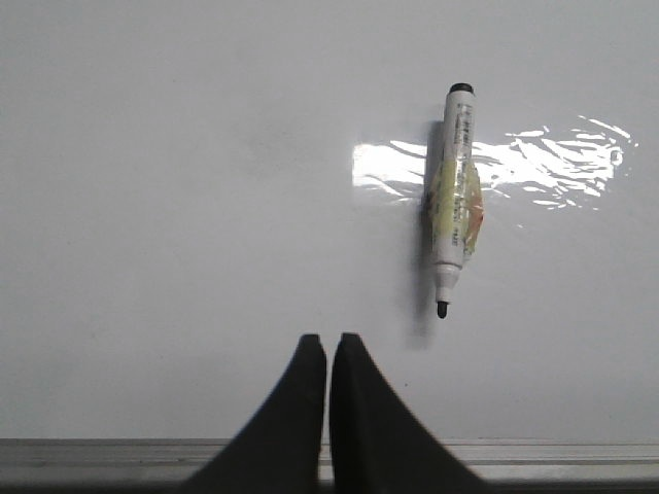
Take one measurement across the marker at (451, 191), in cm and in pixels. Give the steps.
True size ≈ 12.7 cm
Edge pixels: (441, 317), (461, 83)
Size in the image = √((461 - 441)² + (317 - 83)²) = 235 px
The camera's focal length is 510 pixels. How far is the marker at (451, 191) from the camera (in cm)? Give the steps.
Distance from the camera = focal length · true size / size in the image = 510 · 12.7 / 235 = 27.6 cm
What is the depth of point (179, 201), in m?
0.276
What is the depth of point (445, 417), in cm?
24.6
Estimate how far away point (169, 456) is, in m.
0.233
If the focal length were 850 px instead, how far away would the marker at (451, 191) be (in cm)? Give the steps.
Distance from the camera = focal length · true size / size in the image = 850 · 12.7 / 235 = 45.9 cm
